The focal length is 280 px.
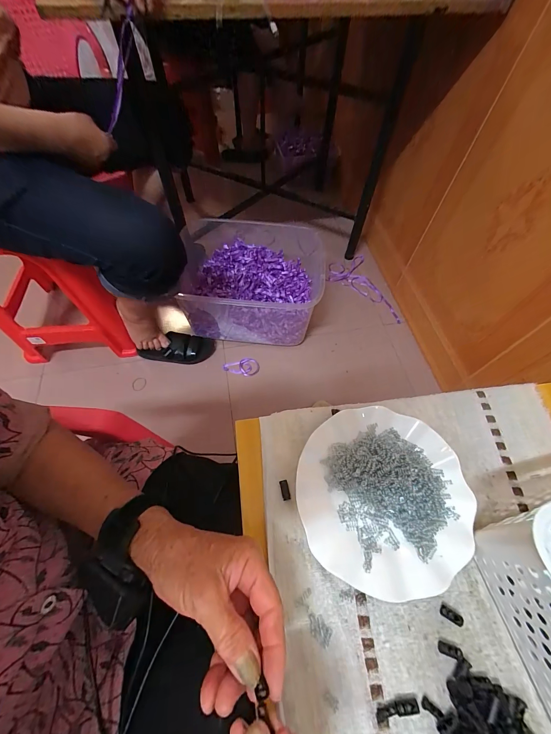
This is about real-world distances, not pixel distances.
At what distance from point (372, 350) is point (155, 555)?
896 millimetres

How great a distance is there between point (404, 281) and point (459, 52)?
581 mm

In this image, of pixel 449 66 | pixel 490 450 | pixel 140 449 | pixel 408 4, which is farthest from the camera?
pixel 449 66

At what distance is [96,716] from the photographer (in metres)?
0.269

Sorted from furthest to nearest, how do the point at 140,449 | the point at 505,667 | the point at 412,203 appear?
1. the point at 412,203
2. the point at 140,449
3. the point at 505,667

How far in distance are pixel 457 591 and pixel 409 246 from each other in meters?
1.158

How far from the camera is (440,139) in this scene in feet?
2.753

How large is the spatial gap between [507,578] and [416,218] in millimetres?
1130

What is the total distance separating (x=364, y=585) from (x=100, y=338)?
3.028 ft

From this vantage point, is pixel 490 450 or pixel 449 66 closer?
pixel 490 450

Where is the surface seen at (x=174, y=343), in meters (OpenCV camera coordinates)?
(-0.330, -0.078, 0.934)

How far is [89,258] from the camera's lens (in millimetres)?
510

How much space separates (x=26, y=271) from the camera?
96.7 cm

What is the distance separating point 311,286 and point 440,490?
0.818 metres

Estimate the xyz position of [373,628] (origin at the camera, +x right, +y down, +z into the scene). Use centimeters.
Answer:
(9.3, 24.7, 26.8)

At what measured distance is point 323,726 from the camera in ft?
0.775

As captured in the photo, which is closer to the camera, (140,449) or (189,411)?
(140,449)

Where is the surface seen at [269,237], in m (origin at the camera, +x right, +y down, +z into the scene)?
(-0.028, -0.562, 1.231)

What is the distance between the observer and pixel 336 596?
27.6 cm

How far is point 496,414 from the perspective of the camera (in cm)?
37.2

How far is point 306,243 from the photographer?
1241mm

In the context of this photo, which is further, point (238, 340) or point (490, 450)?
point (238, 340)

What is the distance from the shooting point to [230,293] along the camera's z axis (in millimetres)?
899
